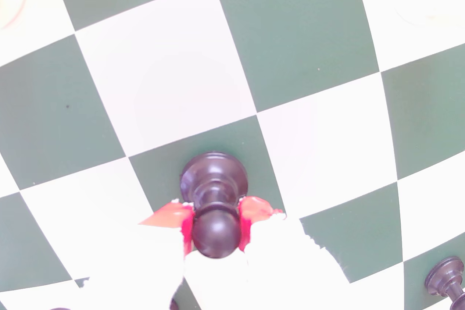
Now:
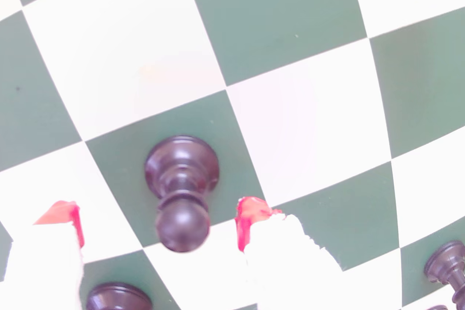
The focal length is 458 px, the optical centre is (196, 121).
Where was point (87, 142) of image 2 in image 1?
[130, 158]
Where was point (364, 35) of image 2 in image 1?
[376, 70]
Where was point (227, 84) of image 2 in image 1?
[258, 110]
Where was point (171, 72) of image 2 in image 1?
[209, 98]
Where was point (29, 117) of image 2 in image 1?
[76, 132]
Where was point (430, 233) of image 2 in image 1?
[430, 248]
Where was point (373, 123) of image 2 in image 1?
[382, 147]
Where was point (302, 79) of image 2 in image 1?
[322, 107]
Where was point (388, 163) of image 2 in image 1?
[394, 184]
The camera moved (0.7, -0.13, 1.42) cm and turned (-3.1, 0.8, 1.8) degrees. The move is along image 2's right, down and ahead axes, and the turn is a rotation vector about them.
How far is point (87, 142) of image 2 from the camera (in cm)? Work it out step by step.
Match in image 1: (130, 158)
Lens distortion: small
Without the rotation = (130, 158) rotated by (3.1, -0.8, -1.8) degrees = (124, 135)
Parallax in x = 124 - 87 = 37 px
Pixels from centre = 124 - 196 = -72 px
Depth = (focal length * move right - pixels from centre * move ahead) / parallax = (458 * 0.7 - (-72) * 1.42) / 37 = (320.6 - (-102.24)) / 37 = 422.84 / 37 = 11.4 cm
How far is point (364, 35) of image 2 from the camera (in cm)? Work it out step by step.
Match in image 1: (376, 70)
Lens distortion: too large to triangulate
Depth by eye ≈ 10.3 cm
